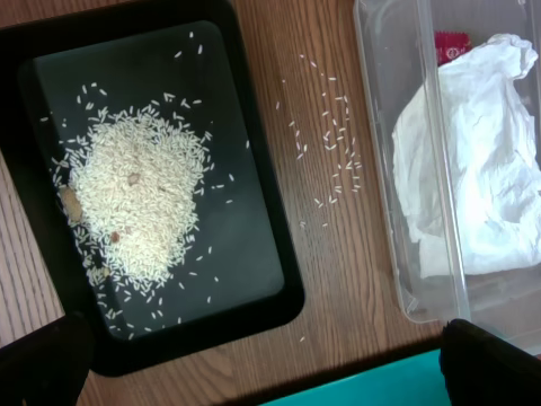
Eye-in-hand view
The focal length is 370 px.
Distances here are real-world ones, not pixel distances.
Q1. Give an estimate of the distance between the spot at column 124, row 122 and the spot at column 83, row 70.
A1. It comes to 5.0 cm.

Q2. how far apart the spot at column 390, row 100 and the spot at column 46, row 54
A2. Best guess: 28.9 cm.

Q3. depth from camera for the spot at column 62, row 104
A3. 29.1 cm, roughly.

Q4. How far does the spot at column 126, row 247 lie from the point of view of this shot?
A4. About 31.5 cm.

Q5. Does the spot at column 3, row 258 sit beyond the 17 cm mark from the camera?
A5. Yes.

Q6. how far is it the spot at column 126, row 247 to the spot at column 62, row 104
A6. I'd say 12.7 cm.

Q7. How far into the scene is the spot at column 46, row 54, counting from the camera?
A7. 28.5 cm, roughly.

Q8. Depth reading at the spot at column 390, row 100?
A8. The spot at column 390, row 100 sits about 33.1 cm away.

